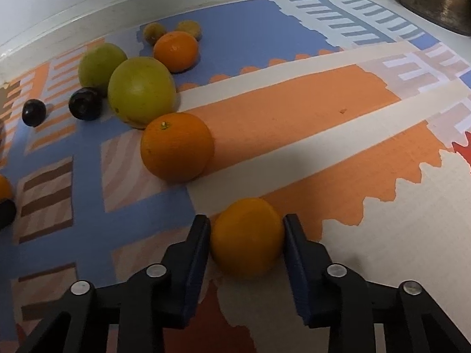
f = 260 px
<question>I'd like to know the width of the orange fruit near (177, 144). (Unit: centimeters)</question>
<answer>4 cm wide.</answer>
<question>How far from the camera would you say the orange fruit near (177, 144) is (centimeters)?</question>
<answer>Depth: 13 cm.</answer>
